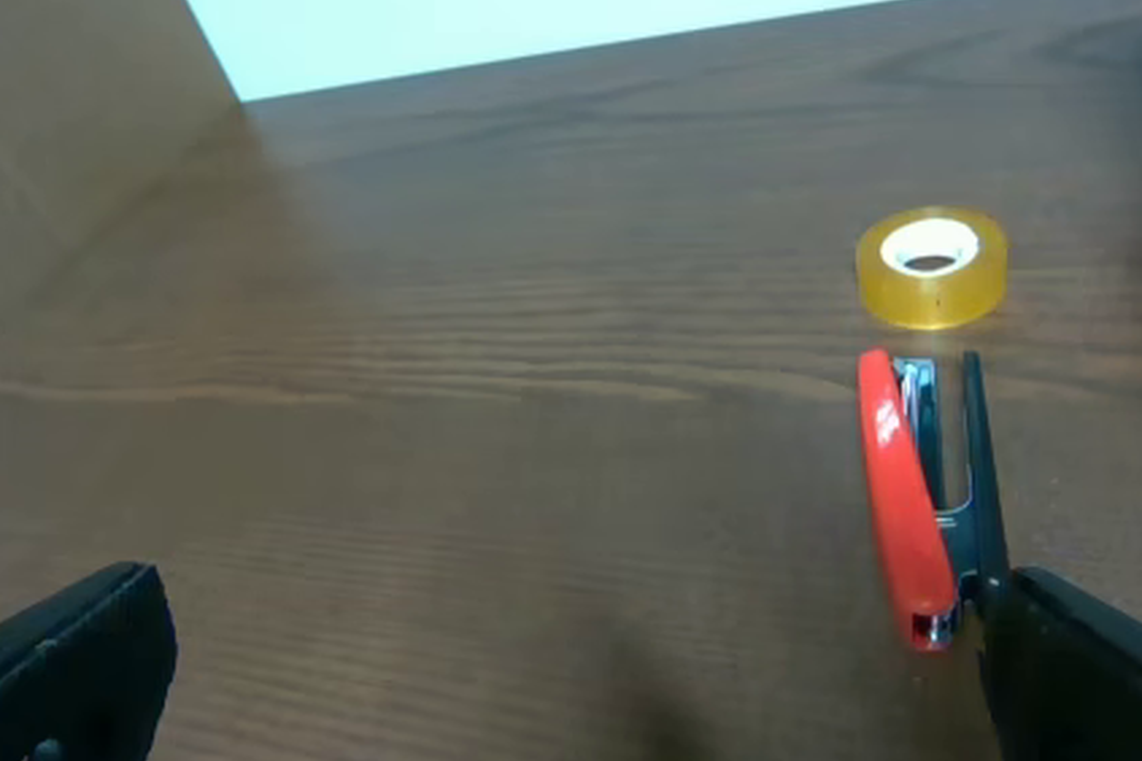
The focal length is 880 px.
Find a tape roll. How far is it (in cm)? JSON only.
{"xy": [932, 252], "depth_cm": 34.2}
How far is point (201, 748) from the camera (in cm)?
27.5
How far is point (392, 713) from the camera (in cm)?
26.7
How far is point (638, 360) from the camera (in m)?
0.363
